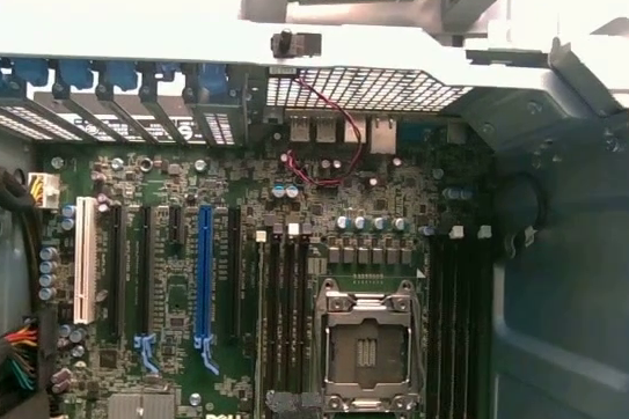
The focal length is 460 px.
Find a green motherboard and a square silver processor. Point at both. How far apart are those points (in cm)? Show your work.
Green motherboard: pixel (147, 384), depth ≈ 32.0 cm
Square silver processor: pixel (371, 347), depth ≈ 32.5 cm
Offset in the image plane ≈ 16.0 cm
Depth offset = 32.5 - 32.0 = 0.5 cm
Straight-line distance = sqrt(offset in the image plane^2 + depth offset^2) = sqrt(16.0^2 + 0.5^2) = 16.0 cm
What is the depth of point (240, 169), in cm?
32.5
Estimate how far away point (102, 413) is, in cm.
31.9
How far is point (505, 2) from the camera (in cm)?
35.3
